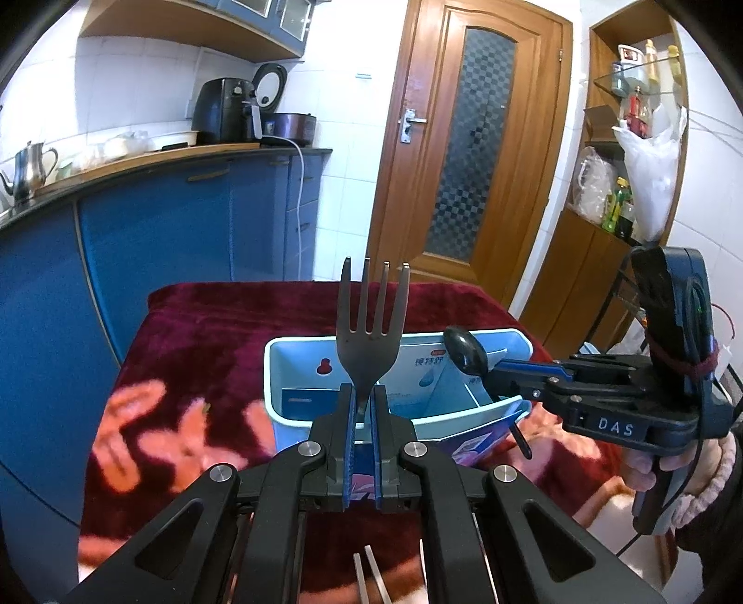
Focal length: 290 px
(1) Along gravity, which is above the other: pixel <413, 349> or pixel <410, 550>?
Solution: pixel <413, 349>
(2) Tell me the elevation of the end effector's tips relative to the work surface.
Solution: about 11.6 cm
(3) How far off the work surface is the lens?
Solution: about 21.7 cm
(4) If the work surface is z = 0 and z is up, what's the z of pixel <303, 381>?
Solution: about 7.5 cm
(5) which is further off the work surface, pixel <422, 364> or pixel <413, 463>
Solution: pixel <413, 463>
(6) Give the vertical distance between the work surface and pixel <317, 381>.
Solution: about 7.4 cm
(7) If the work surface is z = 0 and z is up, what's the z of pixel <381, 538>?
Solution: about 0.0 cm
